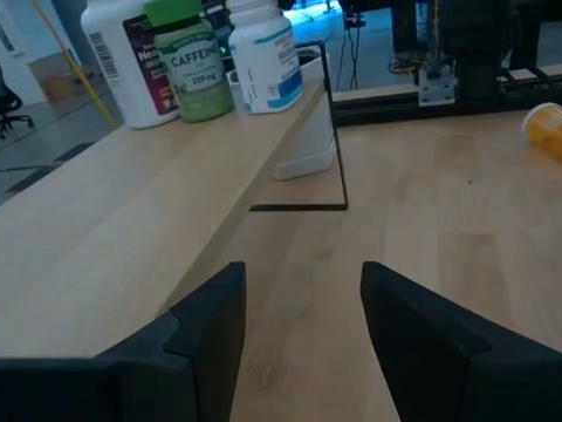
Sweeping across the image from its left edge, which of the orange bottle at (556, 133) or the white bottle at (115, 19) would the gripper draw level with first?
The white bottle.

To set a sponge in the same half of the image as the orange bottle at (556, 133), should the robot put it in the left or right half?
Right.

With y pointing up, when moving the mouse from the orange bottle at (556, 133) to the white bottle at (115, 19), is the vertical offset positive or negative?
Positive.

